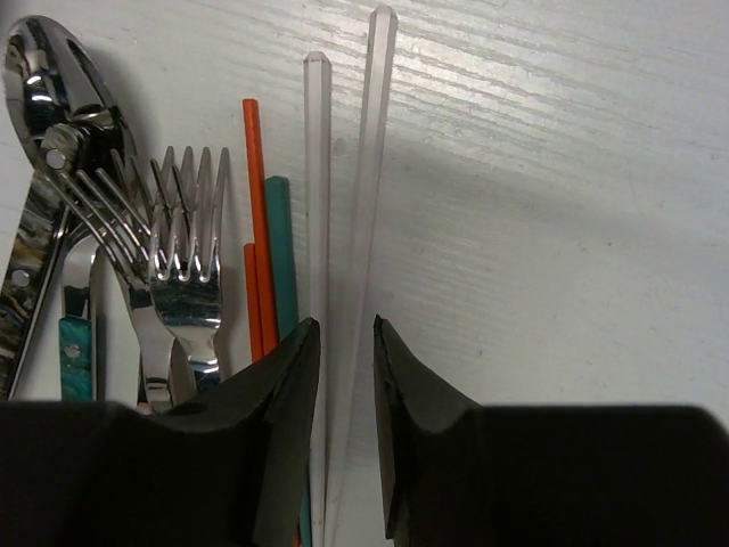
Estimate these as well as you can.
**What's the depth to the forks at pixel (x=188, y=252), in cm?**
About 14.8 cm

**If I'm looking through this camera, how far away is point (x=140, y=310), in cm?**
About 16.4 cm

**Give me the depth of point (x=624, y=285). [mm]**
About 156 mm

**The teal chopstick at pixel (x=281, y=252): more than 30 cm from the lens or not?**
No

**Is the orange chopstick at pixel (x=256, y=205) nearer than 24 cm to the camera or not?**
Yes

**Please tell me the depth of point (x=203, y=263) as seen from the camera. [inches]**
About 5.8 in

